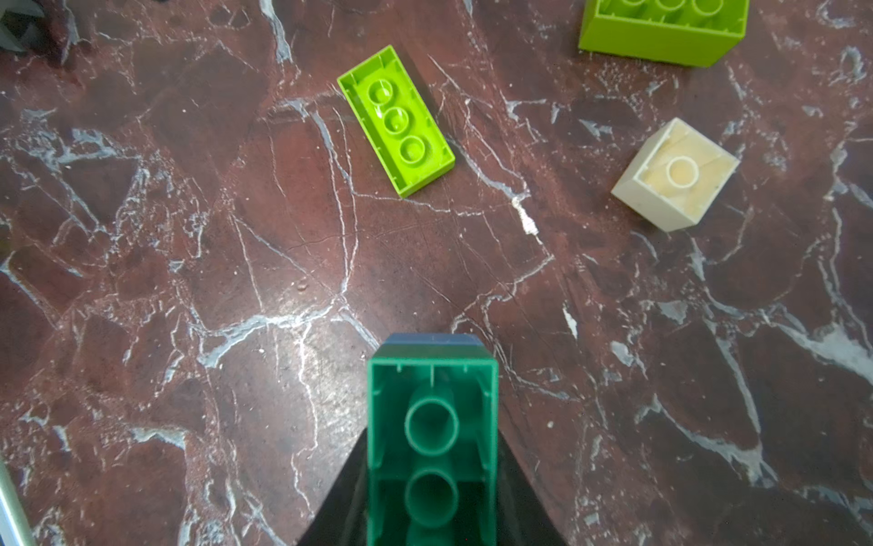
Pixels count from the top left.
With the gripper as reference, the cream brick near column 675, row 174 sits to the right.
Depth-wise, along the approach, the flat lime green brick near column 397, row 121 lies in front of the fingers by 10.8 cm.
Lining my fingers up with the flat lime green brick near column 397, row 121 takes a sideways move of 1.8 cm to the left.
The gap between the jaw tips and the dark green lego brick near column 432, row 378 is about 2.8 cm.
